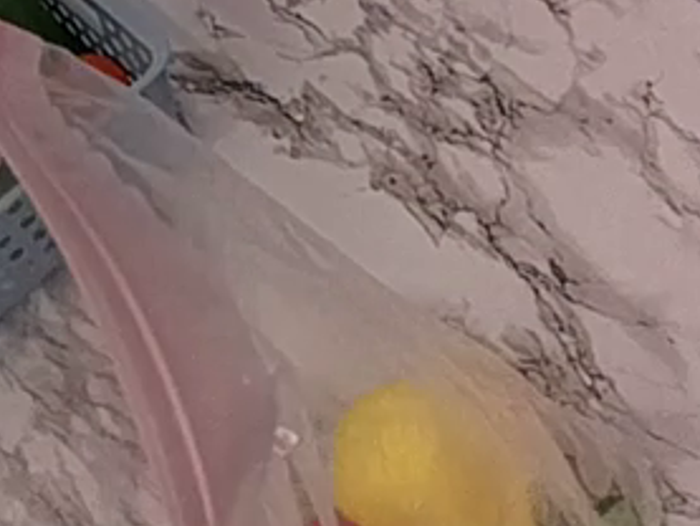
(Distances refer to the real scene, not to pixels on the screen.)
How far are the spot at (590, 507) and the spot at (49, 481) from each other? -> 24.9 centimetres
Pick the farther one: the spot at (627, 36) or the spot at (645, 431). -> the spot at (627, 36)
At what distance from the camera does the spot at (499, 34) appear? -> 47.4 centimetres
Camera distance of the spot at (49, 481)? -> 39.0 centimetres
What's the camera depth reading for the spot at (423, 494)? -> 27.9 centimetres
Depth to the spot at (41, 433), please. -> 40.0 centimetres
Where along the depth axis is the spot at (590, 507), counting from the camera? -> 37.0 centimetres
